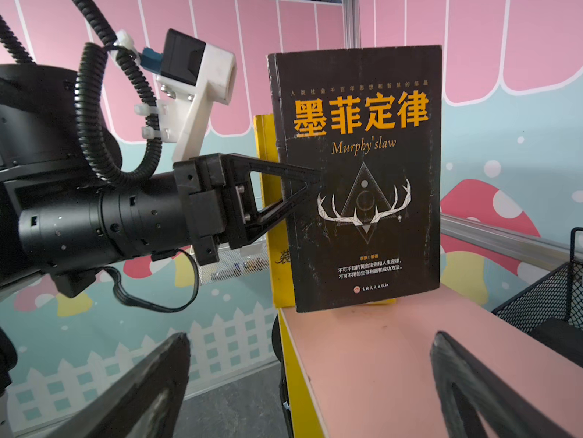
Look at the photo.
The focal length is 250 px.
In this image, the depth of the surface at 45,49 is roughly 20.6 in.
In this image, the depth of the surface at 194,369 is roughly 30.4 in.
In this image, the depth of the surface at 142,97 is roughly 7.2 in.
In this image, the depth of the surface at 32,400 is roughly 26.2 in.
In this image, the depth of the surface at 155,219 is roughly 7.3 in.
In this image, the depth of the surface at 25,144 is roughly 6.7 in.
